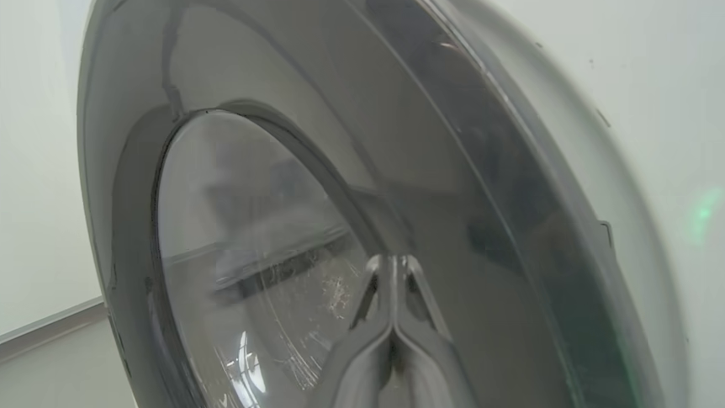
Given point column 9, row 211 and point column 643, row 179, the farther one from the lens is point column 9, row 211.
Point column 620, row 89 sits 0.12 metres from the camera.
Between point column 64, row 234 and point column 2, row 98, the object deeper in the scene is point column 64, row 234.
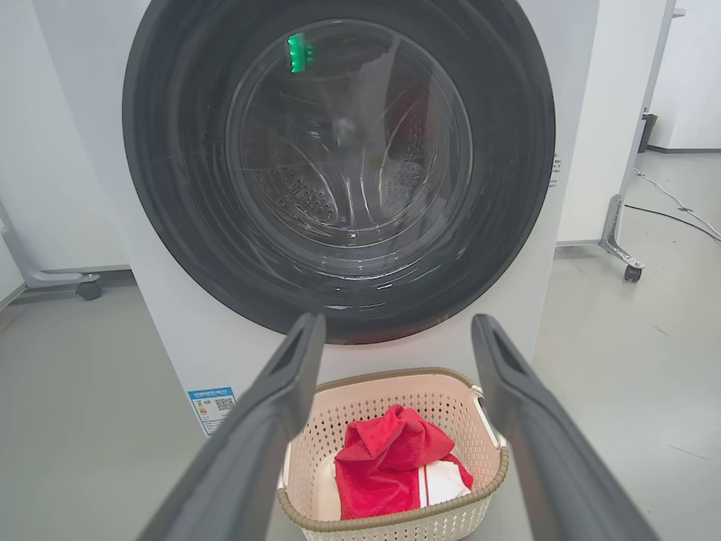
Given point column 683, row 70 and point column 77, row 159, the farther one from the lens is point column 683, row 70.
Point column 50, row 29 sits 0.36 metres from the camera.
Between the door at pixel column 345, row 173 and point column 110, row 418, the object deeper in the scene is point column 110, row 418.
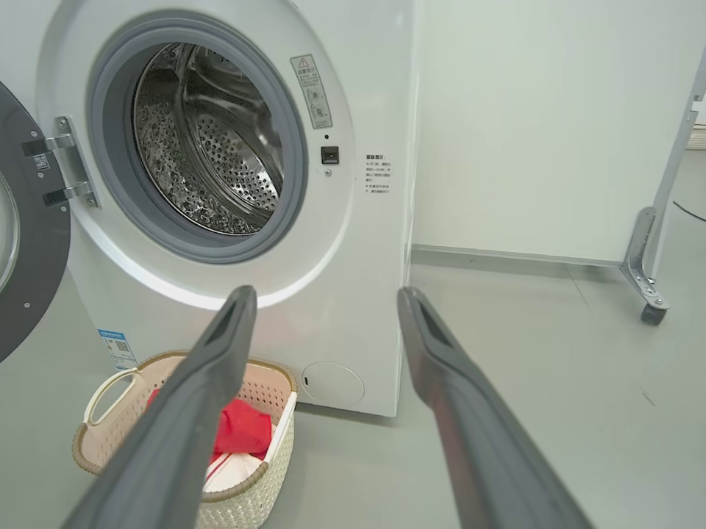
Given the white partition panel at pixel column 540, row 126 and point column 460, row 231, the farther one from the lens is point column 460, row 231.
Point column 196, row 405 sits 0.06 metres from the camera.
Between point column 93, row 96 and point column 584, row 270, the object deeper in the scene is point column 584, row 270.
